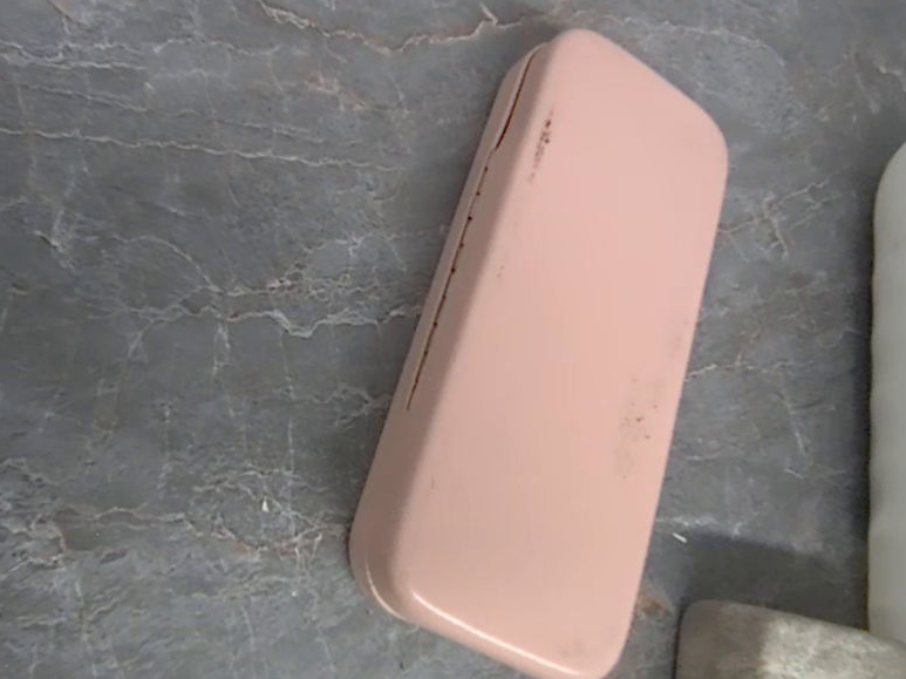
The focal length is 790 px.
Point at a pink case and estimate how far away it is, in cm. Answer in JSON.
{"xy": [499, 537], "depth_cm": 18.9}
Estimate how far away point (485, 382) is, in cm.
19.5
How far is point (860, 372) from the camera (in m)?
0.293
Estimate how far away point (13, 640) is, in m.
0.172
